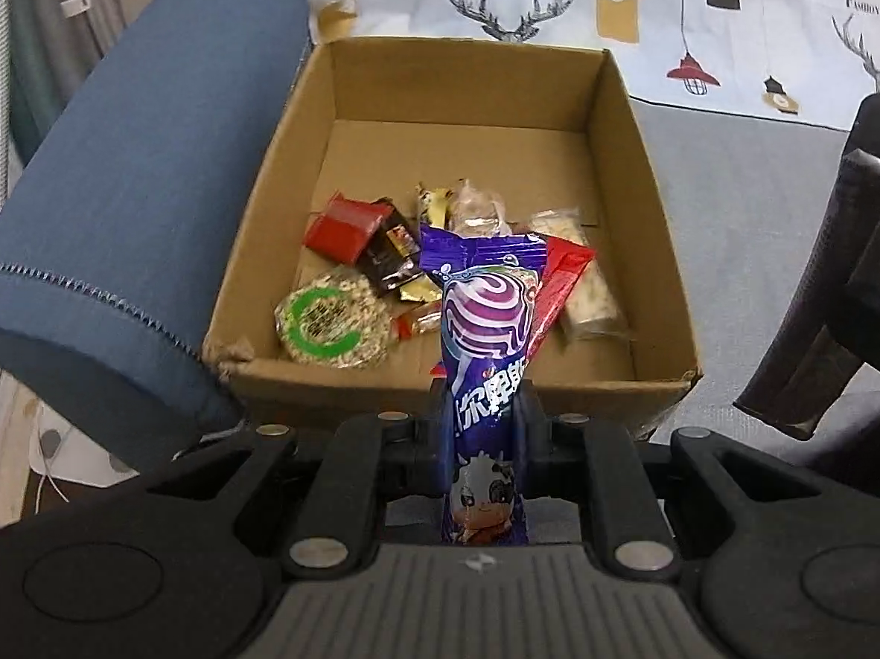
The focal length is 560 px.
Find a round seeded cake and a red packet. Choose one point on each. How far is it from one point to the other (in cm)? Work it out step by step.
Round seeded cake: pixel (330, 320), depth ≈ 37.6 cm
Red packet: pixel (345, 225), depth ≈ 43.2 cm
Gap in the image plane ≈ 6.9 cm
Depth gap = 43.2 - 37.6 = 5.6 cm
Total distance = √(gap in the image plane² + depth gap²) = √(6.9² + 5.6²) = 8.9 cm
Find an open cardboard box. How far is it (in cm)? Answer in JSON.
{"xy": [262, 201], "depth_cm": 36.4}
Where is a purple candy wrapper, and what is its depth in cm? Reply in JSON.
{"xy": [490, 312], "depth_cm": 13.2}
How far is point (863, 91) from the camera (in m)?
0.696
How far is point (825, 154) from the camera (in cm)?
61.7
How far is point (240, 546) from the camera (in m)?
0.057
